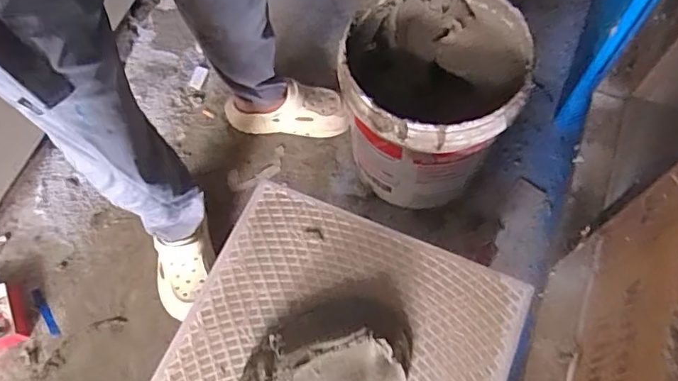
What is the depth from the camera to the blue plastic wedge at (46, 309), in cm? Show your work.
Edge pixels: (34, 288), (57, 336)
Physical span across the line of sight ≈ 11.0 cm
Span in pixels = √((57 - 34)² + (336 - 288)²) = 53 px
Focal length ≈ 530 px
Distance = focal length × physical span / span in pixels = 530 × 11.0 / 53 = 110.0 cm
